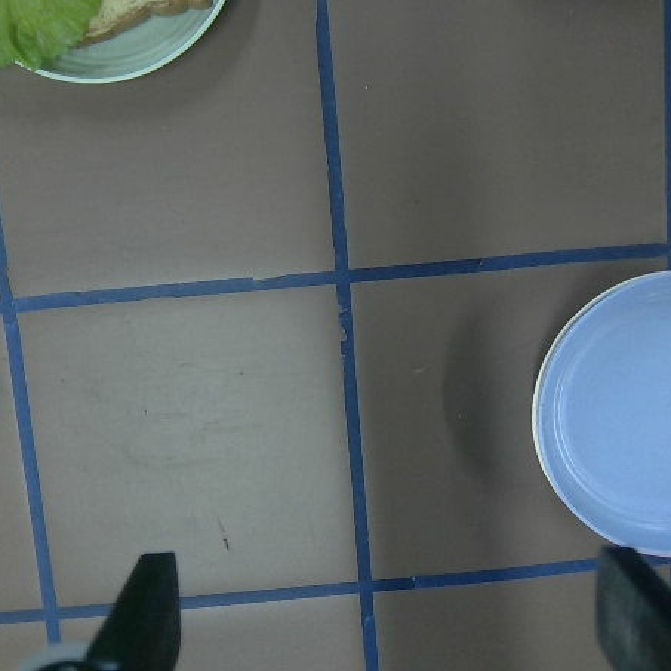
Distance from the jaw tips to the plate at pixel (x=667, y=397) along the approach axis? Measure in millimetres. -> 351 millimeters
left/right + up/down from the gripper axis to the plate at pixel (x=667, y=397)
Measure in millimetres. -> 236 millimeters right / 41 millimeters down
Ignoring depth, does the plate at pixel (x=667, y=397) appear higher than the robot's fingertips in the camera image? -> yes
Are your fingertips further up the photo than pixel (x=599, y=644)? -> yes
